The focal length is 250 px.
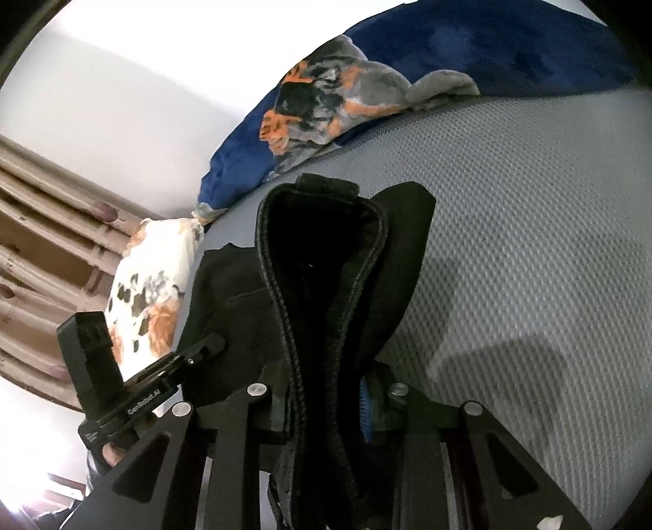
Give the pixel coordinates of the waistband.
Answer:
(321, 294)

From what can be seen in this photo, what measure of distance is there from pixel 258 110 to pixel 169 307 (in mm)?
530

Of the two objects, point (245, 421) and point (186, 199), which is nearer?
point (245, 421)

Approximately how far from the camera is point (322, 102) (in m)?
0.249

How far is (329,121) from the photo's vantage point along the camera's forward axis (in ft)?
0.875

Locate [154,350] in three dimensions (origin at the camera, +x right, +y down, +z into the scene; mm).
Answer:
(-459, 198, 541)

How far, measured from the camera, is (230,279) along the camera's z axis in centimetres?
24.4

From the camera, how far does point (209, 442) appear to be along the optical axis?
2.52 inches

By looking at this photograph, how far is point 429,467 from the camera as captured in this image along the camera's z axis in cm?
4.6

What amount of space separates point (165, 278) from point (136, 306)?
0.145m

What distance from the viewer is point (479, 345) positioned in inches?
5.28

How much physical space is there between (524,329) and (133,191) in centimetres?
105.6

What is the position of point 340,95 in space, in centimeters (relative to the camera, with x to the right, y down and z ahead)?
(1.7, -20.3, 23.1)

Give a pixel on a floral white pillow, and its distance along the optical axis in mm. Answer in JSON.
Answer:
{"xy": [150, 294], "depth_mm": 590}

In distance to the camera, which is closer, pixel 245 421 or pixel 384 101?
pixel 245 421

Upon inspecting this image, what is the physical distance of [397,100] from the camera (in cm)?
21.1

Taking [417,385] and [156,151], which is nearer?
[417,385]

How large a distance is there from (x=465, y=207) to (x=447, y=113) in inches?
4.98

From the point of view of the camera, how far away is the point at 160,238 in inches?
25.31
